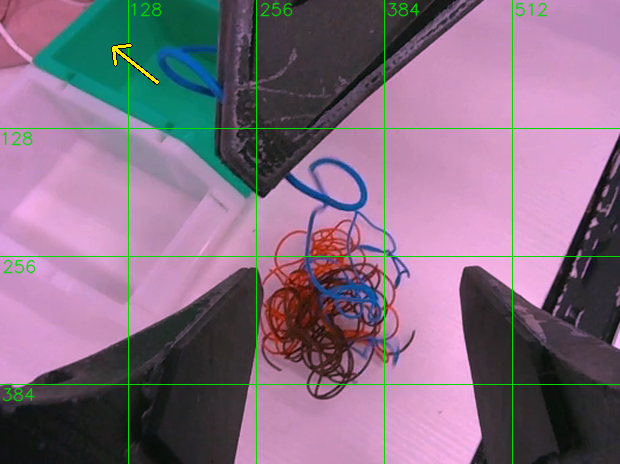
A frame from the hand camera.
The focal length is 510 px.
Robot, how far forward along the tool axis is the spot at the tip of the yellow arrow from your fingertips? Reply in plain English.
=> Looks like 294 millimeters.
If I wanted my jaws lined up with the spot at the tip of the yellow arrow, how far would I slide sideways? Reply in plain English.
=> Maybe 207 millimeters left.
